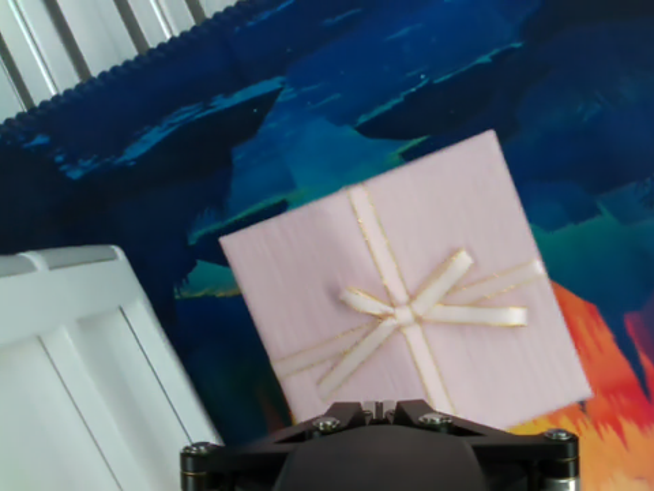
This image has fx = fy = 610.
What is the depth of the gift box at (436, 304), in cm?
30.6
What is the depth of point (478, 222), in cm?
30.9
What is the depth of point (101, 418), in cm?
28.3
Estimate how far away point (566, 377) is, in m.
0.32
